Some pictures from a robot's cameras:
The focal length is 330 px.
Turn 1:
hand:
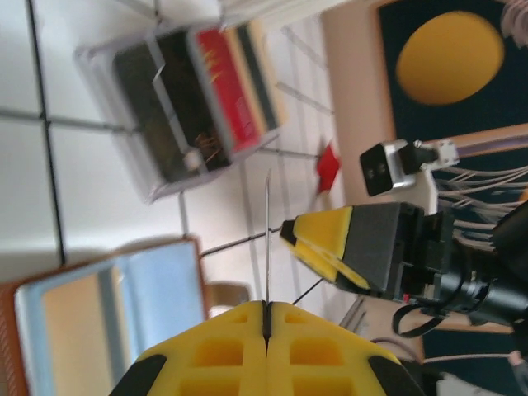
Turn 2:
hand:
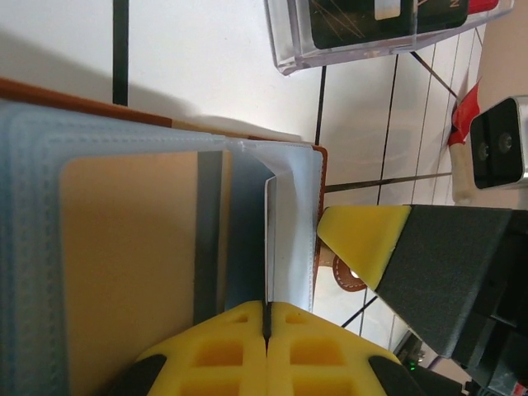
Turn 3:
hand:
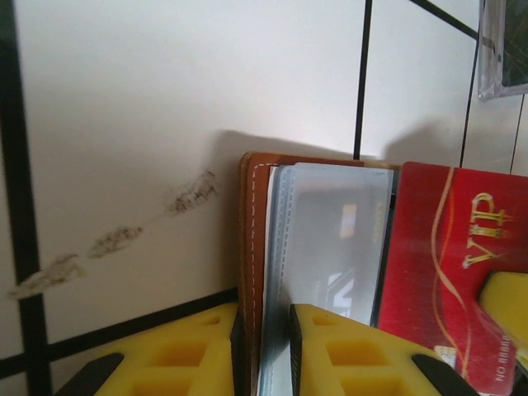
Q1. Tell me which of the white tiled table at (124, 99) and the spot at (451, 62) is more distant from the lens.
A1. spot at (451, 62)

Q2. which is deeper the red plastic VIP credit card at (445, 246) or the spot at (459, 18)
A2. spot at (459, 18)

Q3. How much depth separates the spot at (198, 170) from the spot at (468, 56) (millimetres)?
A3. 87

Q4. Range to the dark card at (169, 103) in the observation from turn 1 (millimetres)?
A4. 219

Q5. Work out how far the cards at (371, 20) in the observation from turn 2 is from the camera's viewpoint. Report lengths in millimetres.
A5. 117

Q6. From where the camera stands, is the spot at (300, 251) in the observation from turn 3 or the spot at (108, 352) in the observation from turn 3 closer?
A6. spot at (108, 352) in the observation from turn 3

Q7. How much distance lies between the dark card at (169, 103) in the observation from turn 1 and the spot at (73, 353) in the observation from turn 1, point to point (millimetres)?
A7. 156

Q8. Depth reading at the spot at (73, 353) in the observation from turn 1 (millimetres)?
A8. 162

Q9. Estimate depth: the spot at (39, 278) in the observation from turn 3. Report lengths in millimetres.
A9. 62

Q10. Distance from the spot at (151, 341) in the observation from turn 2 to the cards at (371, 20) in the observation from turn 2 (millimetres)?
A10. 124

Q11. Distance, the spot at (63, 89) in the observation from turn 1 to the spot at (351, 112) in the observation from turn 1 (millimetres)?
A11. 635

